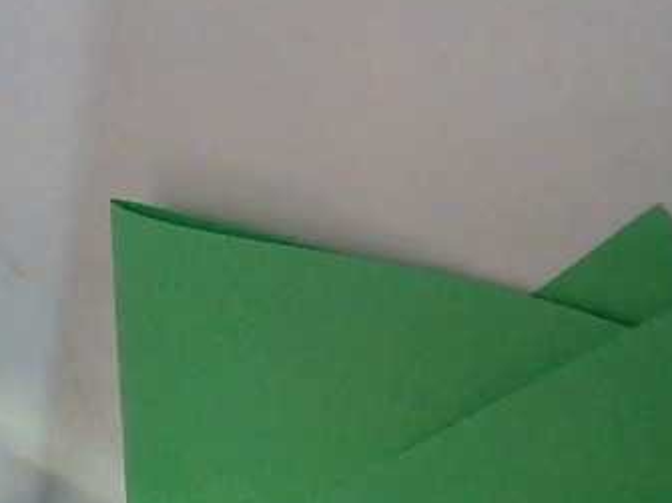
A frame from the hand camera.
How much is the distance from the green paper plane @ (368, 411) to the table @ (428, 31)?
4.1 centimetres.

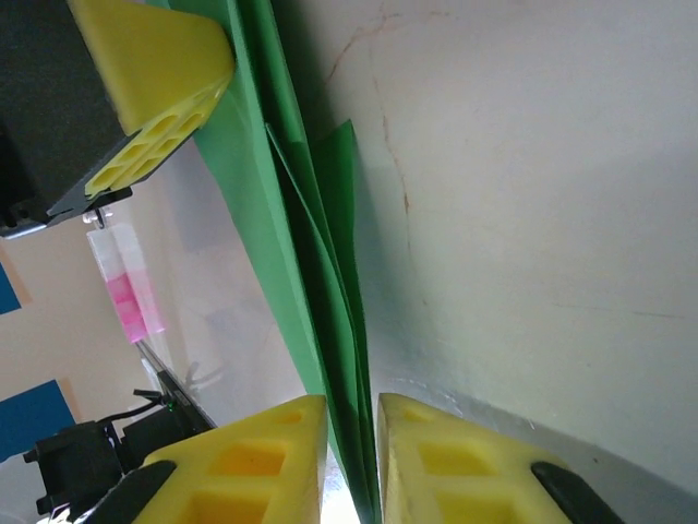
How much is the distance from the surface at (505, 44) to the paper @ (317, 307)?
6.7 centimetres.

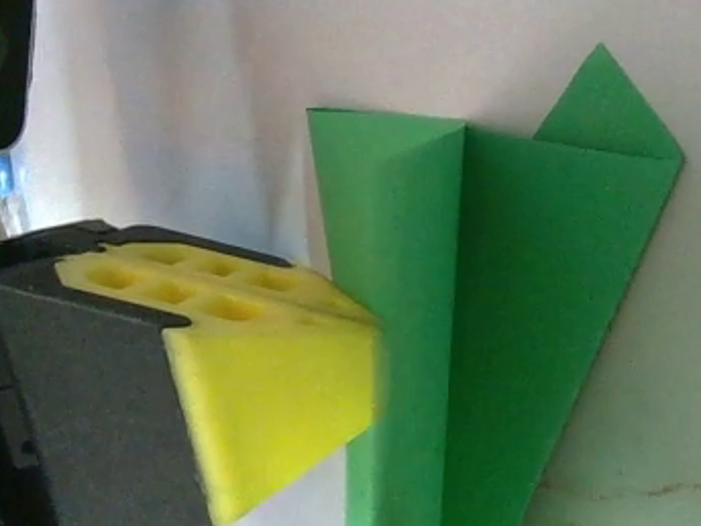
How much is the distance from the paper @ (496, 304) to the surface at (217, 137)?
10.7 centimetres.

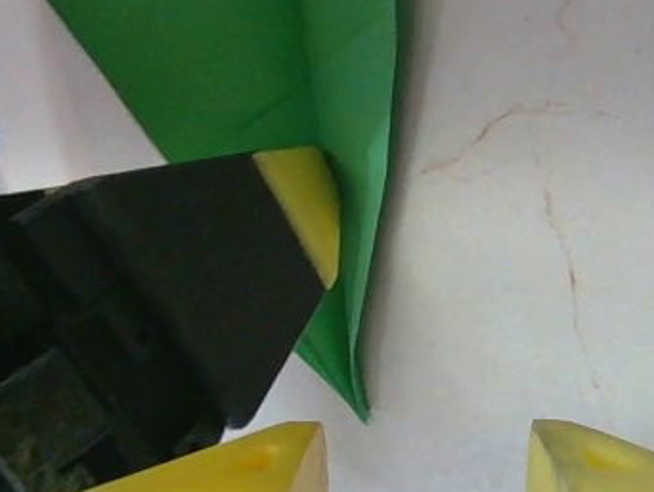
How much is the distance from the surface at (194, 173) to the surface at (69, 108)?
24.4 centimetres.

